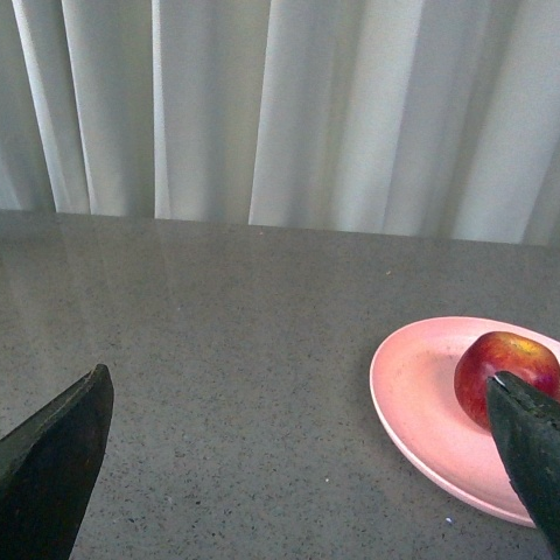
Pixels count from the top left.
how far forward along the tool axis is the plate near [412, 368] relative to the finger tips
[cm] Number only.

27.3

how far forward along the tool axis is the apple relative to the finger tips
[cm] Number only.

21.9

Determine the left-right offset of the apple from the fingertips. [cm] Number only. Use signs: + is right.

19.0

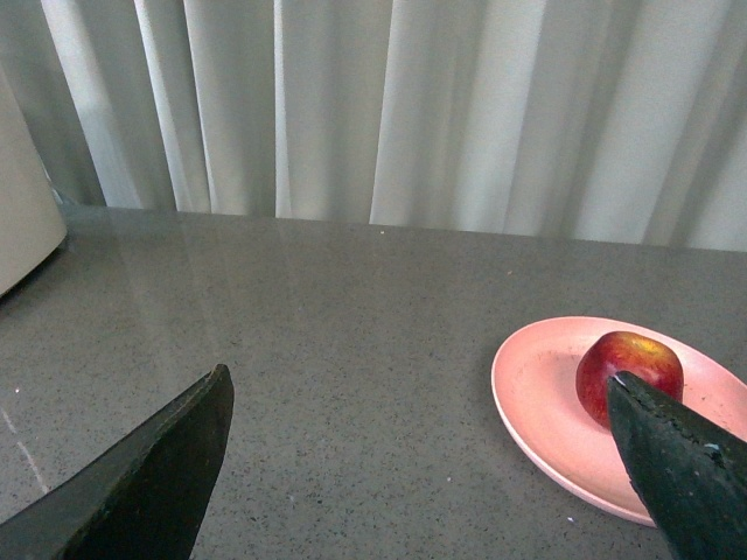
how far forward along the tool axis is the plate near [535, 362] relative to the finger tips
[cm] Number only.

28.0

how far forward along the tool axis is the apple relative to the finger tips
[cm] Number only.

21.9

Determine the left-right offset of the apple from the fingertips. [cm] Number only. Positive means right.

19.2

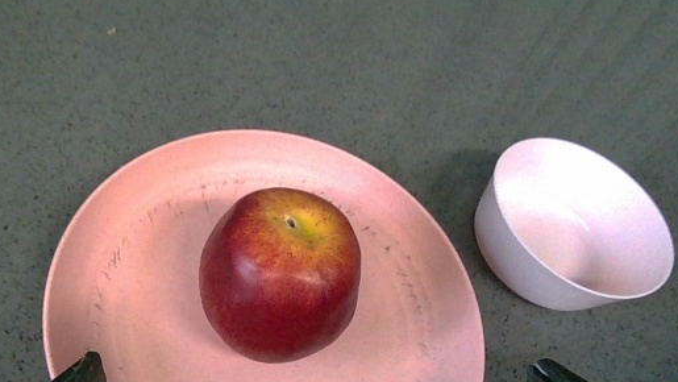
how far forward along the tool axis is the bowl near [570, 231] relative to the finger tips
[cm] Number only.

24.6

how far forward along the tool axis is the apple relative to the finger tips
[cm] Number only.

11.8

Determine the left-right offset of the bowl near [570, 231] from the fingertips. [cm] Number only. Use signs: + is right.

20.4

